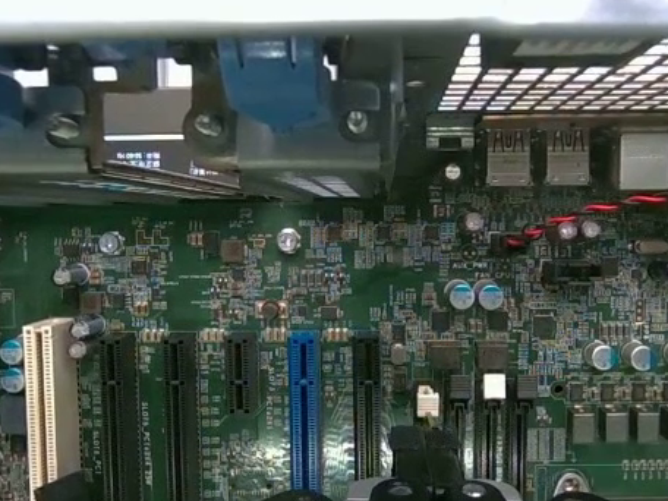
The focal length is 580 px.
The depth offset of the surface at [340, 403] relative to the surface at [520, 62] is 134 millimetres.
From the viewpoint of this photo, the surface at [539, 194] is 182 millimetres away.
The surface at [374, 136] lies at a distance from the surface at [490, 402] of about 122 millimetres.
distance from the surface at [197, 402] to the surface at [340, 403] is roughly 48 millimetres
The estimated depth of the surface at [183, 151] from the camera is 192 millimetres.
From the lens, the surface at [490, 402] is about 176 millimetres away.
The distance separating the surface at [539, 194] and the surface at [183, 151] is roughly 116 millimetres.
Measured from the camera, the surface at [197, 402] is 197 millimetres away.
